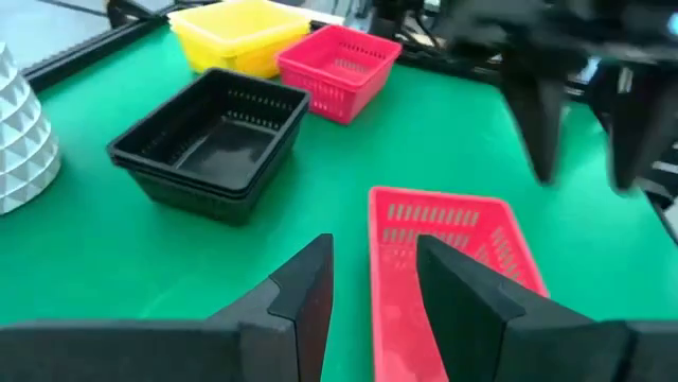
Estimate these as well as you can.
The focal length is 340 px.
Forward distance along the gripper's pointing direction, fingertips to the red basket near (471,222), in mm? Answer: 147 millimeters
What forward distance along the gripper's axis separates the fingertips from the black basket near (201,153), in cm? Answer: 24.6 centimeters
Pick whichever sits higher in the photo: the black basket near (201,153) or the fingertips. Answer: the black basket near (201,153)
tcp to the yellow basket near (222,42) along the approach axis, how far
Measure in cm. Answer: 33.8 centimeters
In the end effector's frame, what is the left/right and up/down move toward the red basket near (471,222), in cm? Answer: 9.0 centimeters right / 5.5 centimeters down
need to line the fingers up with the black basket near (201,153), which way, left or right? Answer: left
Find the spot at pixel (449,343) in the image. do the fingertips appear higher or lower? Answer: higher
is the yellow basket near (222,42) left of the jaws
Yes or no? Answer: yes
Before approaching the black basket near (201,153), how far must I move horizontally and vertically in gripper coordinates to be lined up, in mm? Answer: 154 millimeters left / 24 millimeters down
